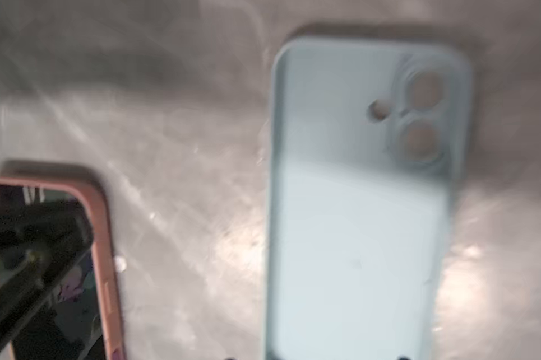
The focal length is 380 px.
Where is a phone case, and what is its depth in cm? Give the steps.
Position in the image: (372, 103)
Opposite edges: (268, 220), (448, 232)
Apparent span = √((448 − 268)² + (232 − 220)²) = 180 px
True span ≈ 7.7 cm
Depth = focal length × true span ÷ apparent span = 380 × 7.7 ÷ 180 = 16.3 cm
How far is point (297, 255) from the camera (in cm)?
17.2
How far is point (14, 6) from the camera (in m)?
0.185
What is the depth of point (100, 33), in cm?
17.5
